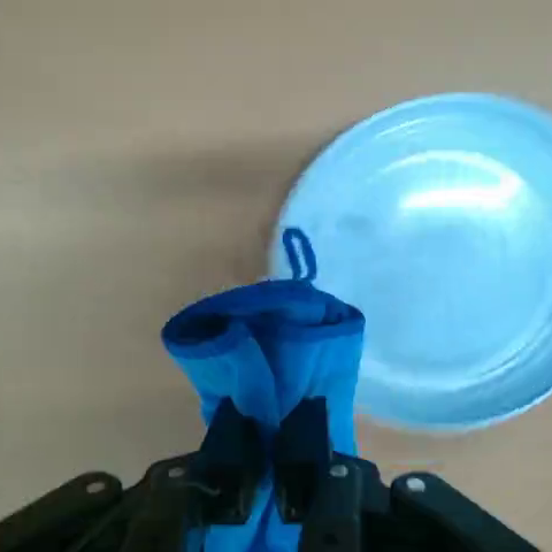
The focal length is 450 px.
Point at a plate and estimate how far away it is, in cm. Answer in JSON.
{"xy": [462, 217], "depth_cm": 26.3}
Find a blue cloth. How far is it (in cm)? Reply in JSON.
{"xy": [268, 345], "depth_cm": 13.6}
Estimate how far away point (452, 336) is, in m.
0.281
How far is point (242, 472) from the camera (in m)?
0.104
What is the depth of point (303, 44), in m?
0.254
